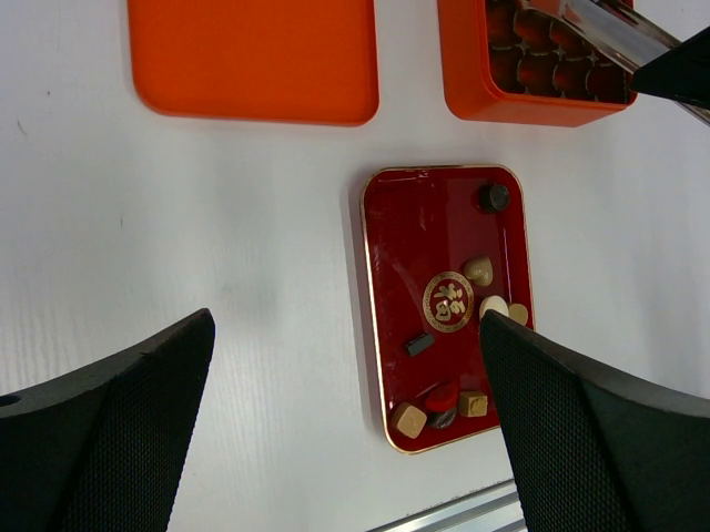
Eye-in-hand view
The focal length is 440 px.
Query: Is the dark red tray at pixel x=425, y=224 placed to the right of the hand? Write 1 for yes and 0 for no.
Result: 1
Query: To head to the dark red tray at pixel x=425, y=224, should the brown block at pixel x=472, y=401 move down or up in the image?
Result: up
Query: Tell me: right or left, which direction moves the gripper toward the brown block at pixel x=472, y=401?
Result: right
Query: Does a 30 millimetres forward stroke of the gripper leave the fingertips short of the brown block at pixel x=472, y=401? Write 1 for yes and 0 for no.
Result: 1
